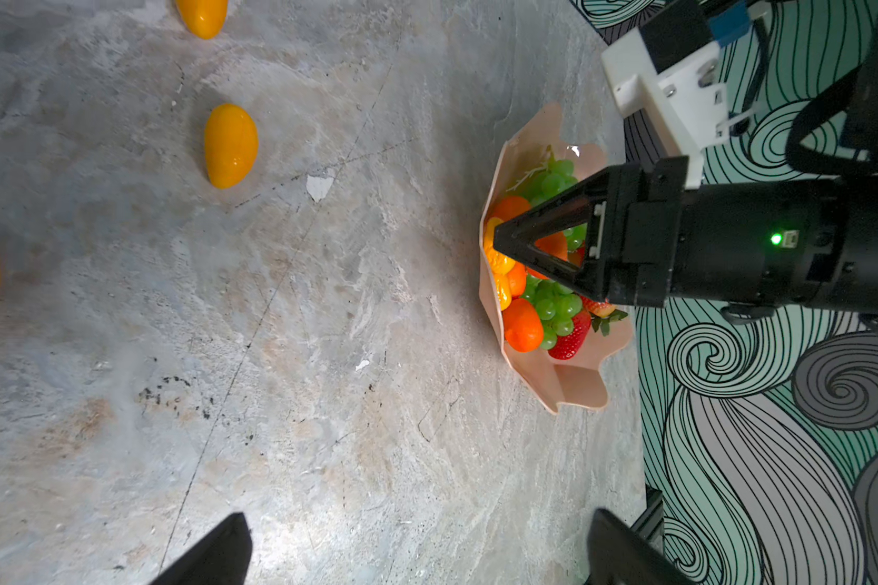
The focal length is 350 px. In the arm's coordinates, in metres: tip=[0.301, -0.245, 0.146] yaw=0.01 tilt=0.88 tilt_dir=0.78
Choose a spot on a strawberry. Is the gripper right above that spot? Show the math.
Strawberry: pixel (563, 349)
Where the gripper would land: (259, 440)
Offset right in the image ≈ 0.260 m
Offset up in the image ≈ 0.048 m
Image right, in the arm's axes = (cos(yaw), sin(yaw)) = (cos(0.01), sin(0.01)) = (1.000, 0.010)
Image up, in the arm's axes = (-sin(yaw), cos(yaw)) = (-0.010, 1.000)
Move = offset right · image right + offset up · image up = 0.260 · (1.000, 0.010) + 0.048 · (-0.010, 1.000) = (0.260, 0.051) m
New position = tip + move = (0.301, -0.245) + (0.260, 0.051) = (0.561, -0.194) m
Distance to move = √(0.260² + 0.051²) = 0.265 m
Lined up (within 0.02 m)? 0.265 ≥ 0.02, so no
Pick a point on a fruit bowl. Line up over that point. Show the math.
Fruit bowl: pixel (560, 380)
Where the gripper would land: (259, 440)
Offset right in the image ≈ 0.238 m
Offset up in the image ≈ 0.023 m
Image right, in the arm's axes = (cos(yaw), sin(yaw)) = (cos(0.01), sin(0.01)) = (1.000, 0.010)
Image up, in the arm's axes = (-sin(yaw), cos(yaw)) = (-0.010, 1.000)
Move = offset right · image right + offset up · image up = 0.238 · (1.000, 0.010) + 0.023 · (-0.010, 1.000) = (0.238, 0.025) m
New position = tip + move = (0.301, -0.245) + (0.238, 0.025) = (0.539, -0.220) m
Distance to move = √(0.238² + 0.025²) = 0.239 m
Lined up before the move (within 0.02 m)? 0.239 ≥ 0.02, so no
